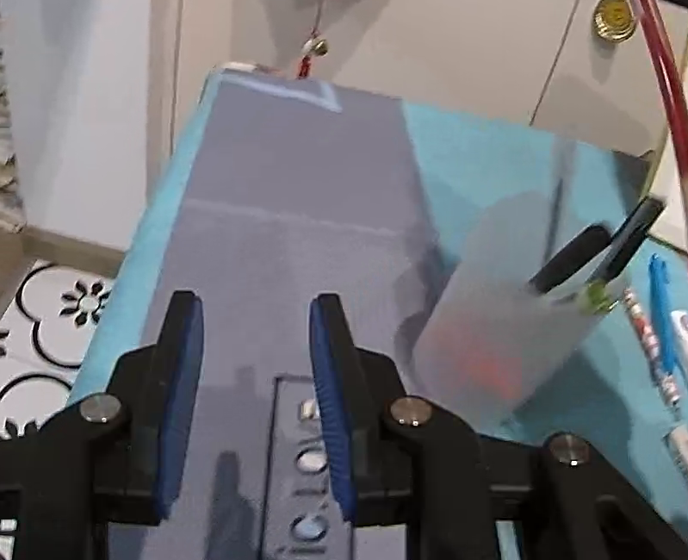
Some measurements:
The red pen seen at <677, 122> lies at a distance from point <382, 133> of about 293 millimeters.
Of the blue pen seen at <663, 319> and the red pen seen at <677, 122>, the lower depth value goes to the red pen.
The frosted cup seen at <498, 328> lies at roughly 213 millimeters from the camera.
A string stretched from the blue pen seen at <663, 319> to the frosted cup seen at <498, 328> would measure 201 millimeters.
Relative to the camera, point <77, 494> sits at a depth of 61 millimeters.
